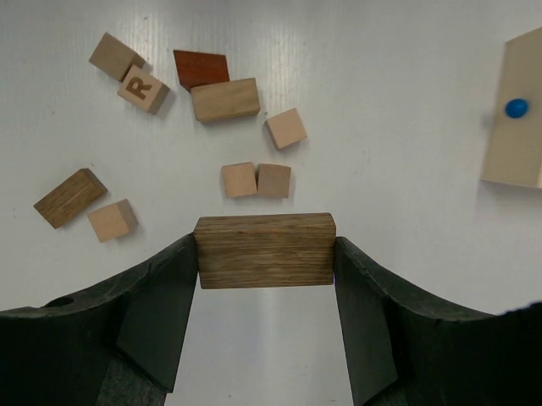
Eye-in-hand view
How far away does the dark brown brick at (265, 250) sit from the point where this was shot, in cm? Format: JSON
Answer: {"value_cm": 13.9}
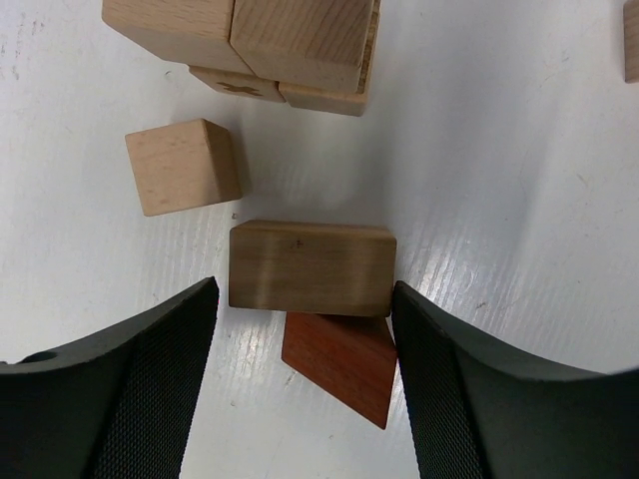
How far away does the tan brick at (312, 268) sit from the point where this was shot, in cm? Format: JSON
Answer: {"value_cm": 13.9}
